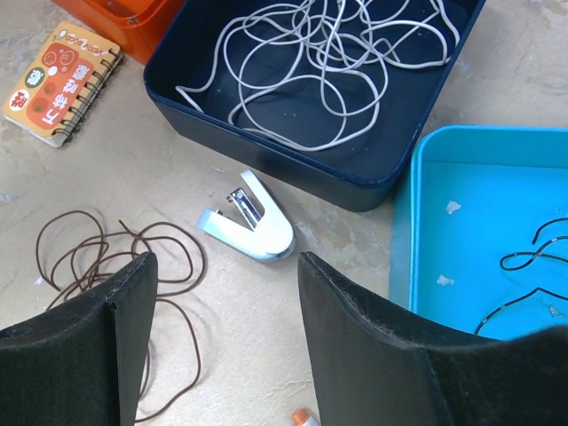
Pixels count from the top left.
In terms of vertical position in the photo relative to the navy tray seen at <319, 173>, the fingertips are further down.
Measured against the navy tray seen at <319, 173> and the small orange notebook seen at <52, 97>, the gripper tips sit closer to the navy tray.
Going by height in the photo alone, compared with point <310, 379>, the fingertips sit higher.
